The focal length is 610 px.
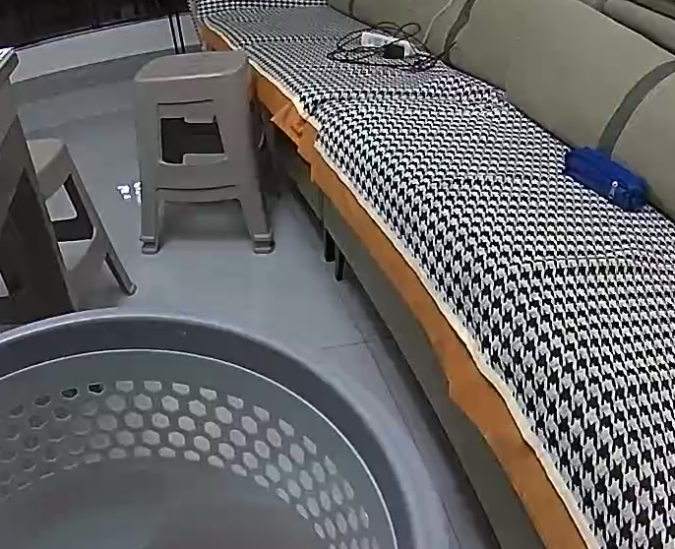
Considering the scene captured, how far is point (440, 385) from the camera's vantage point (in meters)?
0.935

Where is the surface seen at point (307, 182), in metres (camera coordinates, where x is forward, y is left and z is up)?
(1.544, 0.068, 0.235)

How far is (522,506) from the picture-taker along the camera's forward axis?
69.5cm

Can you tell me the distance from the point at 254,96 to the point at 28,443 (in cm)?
144.0

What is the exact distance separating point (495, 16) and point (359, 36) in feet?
1.936

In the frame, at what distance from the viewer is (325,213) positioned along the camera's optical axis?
145.1cm

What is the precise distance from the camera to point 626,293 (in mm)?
780

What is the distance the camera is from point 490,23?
1561mm

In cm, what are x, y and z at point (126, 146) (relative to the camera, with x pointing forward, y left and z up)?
(231.8, 80.9, 54.7)

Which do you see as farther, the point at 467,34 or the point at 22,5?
the point at 22,5

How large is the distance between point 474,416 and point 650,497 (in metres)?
0.278

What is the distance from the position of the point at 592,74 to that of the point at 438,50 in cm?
66.1

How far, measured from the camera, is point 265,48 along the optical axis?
1.844 metres

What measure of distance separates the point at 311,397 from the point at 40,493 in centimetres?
17.1

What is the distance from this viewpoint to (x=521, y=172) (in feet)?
3.506

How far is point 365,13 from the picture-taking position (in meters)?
2.249

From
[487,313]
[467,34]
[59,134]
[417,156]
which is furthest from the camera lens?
[59,134]

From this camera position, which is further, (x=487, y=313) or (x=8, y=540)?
(x=487, y=313)

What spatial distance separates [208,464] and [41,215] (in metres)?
0.782

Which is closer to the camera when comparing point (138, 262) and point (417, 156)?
point (417, 156)

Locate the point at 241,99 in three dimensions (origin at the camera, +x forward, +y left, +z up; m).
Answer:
(1.492, 0.217, 0.450)

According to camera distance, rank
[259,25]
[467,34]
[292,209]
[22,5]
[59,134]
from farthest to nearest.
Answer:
[22,5] → [59,134] → [259,25] → [292,209] → [467,34]

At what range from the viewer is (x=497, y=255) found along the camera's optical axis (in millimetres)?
810
